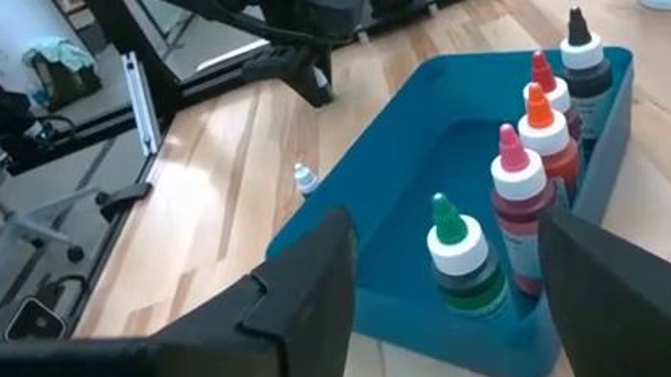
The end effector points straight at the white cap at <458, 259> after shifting 0.7 in to the right and 3.4 in down.
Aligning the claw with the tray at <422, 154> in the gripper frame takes 0.4 in to the right and 5.1 in down.
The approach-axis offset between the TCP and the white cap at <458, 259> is 4.6 in.
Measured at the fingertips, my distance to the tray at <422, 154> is 14.6 in.
